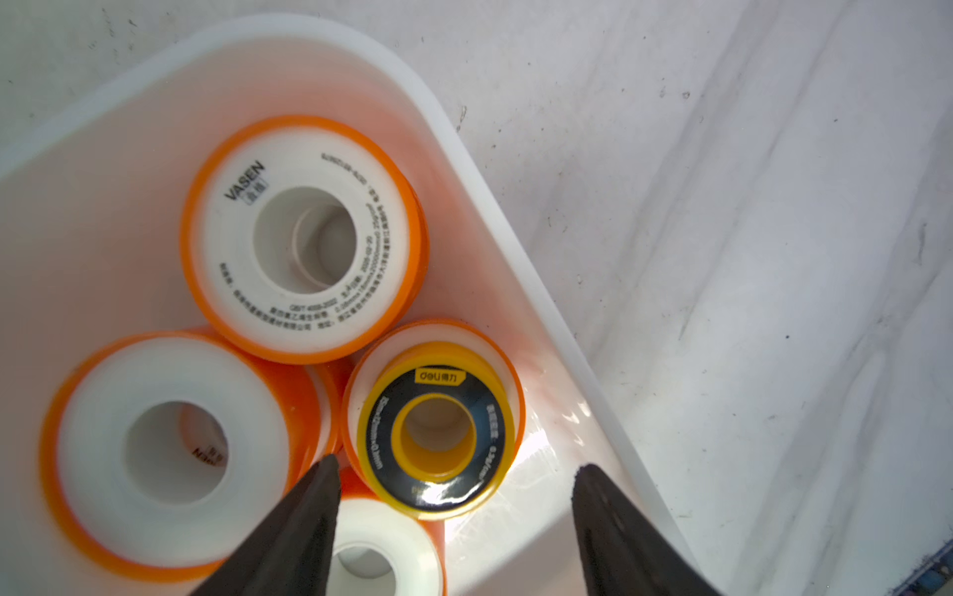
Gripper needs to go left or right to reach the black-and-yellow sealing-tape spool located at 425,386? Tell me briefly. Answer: Pretty sure it's left.
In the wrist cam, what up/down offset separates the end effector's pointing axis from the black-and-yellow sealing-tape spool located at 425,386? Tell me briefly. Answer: Go 0.9 cm up.
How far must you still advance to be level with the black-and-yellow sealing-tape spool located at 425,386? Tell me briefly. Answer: Close to 2.7 cm.
